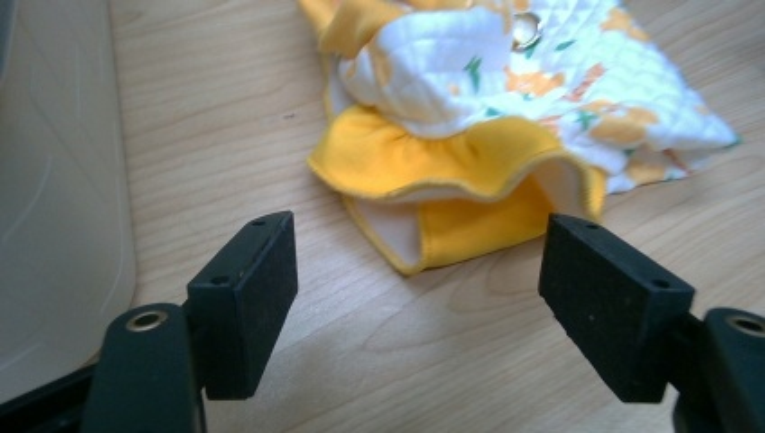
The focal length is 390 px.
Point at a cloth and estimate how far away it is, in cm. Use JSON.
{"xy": [484, 136], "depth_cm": 11.7}
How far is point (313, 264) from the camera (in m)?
0.14
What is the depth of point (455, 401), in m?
0.11
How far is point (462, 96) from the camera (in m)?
0.13
